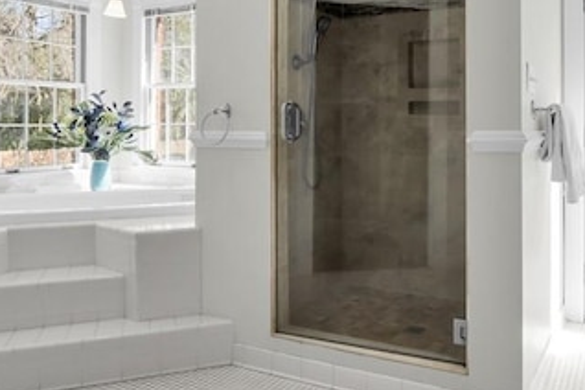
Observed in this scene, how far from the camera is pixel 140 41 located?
16.9 ft

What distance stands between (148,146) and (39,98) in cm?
88

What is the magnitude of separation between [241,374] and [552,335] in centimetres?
161

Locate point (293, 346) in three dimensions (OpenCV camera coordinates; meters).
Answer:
(0.02, 0.67, 2.77)

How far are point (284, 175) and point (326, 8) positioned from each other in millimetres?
787

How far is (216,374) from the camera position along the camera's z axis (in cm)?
285

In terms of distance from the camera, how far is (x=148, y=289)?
9.66 ft

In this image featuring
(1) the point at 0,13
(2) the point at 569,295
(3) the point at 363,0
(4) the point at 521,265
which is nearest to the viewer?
(4) the point at 521,265

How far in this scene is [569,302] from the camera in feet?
11.0

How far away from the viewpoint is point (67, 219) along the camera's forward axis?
10.8ft

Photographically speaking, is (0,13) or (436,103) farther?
(0,13)

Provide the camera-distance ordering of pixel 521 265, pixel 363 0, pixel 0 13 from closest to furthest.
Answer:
pixel 521 265, pixel 363 0, pixel 0 13

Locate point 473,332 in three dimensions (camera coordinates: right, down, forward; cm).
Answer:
(70, 53, 229)

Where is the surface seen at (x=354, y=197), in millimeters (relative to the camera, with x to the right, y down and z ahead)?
(288, 10, 2723)

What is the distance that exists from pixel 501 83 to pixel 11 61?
12.7ft

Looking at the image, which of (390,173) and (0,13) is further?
(0,13)

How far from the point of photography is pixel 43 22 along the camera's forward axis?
4862 millimetres

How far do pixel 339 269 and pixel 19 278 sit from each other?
1.47 meters

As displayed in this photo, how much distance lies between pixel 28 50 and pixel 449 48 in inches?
144

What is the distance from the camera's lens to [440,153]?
2.42 meters

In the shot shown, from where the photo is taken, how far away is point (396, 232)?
8.58ft

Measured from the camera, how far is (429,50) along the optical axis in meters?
2.40
